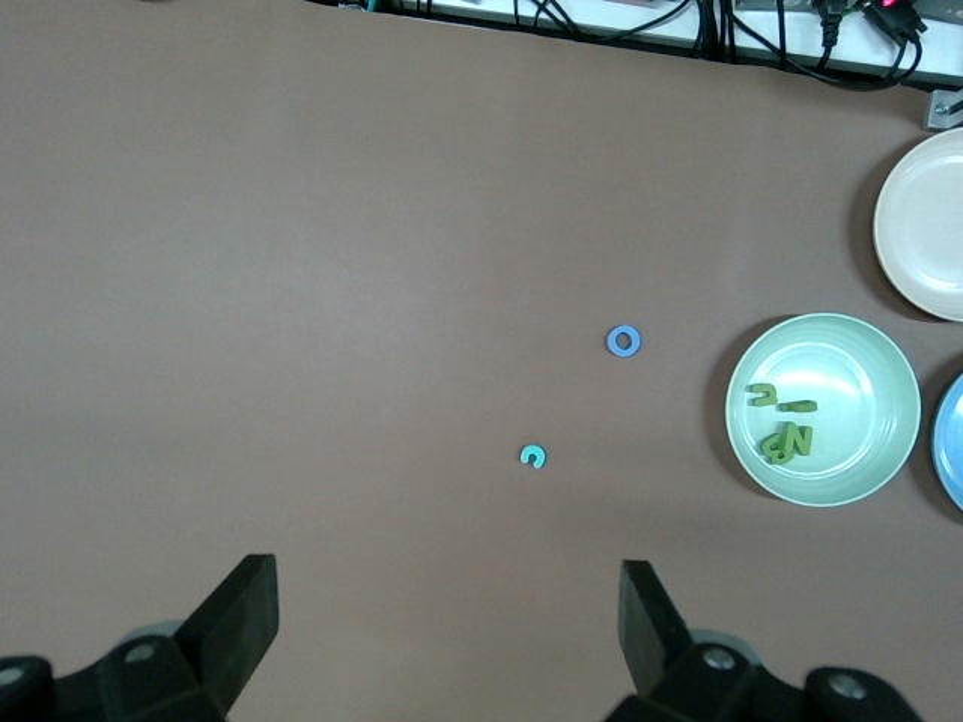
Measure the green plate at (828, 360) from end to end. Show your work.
Physical size ≈ 19.7 cm
Opposite edges: (754, 479), (891, 341)
Size in the image = √((891 - 754)² + (479 - 341)²) = 194 px
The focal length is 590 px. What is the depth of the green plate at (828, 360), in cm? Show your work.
Depth = focal length · physical size / size in the image = 590 · 19.7 / 194 = 59.9 cm
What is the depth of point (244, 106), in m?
0.62
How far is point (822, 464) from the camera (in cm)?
60.9
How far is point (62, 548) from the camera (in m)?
0.63
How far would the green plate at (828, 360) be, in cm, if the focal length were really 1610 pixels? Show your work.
Depth = focal length · physical size / size in the image = 1610 · 19.7 / 194 = 163.5 cm
